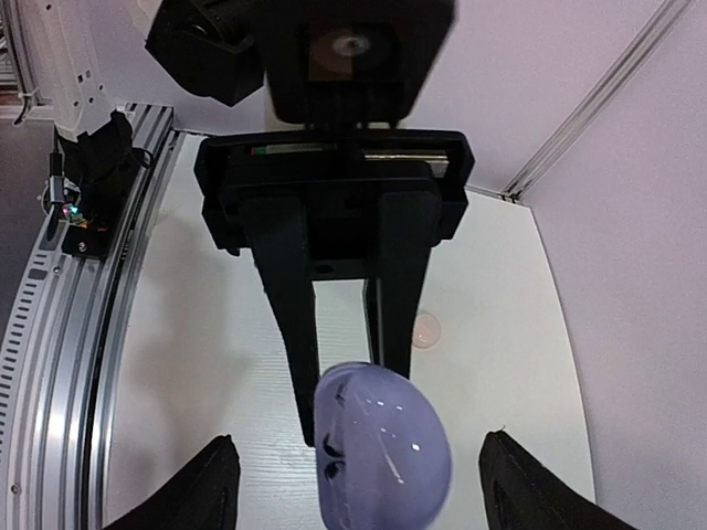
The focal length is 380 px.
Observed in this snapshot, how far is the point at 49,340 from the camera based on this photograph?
34.0cm

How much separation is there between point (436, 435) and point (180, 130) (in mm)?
652

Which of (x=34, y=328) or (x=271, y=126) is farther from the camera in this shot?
(x=34, y=328)

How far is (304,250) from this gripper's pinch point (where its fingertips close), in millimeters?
61

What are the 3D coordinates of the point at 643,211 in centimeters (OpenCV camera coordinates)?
(46.7, -8.4, 48.2)

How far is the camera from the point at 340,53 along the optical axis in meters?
0.065

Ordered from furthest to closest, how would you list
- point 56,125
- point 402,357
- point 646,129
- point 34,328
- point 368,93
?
point 646,129
point 34,328
point 56,125
point 402,357
point 368,93

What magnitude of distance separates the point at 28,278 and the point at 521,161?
2.976ft

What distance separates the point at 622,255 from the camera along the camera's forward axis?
1.703 feet

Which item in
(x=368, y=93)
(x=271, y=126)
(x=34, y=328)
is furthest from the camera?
(x=34, y=328)

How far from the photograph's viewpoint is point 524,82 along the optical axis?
56.9cm

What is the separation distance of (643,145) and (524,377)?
1.439 ft

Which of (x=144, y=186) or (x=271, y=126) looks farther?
(x=144, y=186)

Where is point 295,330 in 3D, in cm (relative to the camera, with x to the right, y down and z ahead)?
(-1.7, 1.9, 10.5)

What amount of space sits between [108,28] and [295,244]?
61.9 cm

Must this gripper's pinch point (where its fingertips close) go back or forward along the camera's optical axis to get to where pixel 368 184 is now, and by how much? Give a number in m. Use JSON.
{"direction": "forward", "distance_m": 0.025}

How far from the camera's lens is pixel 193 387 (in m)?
0.384

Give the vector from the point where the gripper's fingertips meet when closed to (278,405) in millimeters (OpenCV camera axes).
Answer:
(-88, 110, 313)

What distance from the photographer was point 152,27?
0.170 meters

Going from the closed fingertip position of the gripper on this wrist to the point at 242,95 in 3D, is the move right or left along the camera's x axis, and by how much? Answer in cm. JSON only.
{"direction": "left", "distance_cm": 6.5}

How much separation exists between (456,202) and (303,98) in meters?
0.080

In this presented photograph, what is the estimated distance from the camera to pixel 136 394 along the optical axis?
356mm

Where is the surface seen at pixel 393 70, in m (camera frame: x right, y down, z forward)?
(0.008, -0.040, 0.070)

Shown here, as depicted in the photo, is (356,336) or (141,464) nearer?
(141,464)

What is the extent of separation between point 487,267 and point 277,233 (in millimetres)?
571

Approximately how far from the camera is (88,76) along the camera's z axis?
0.284 meters

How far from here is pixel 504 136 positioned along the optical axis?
2.232 ft
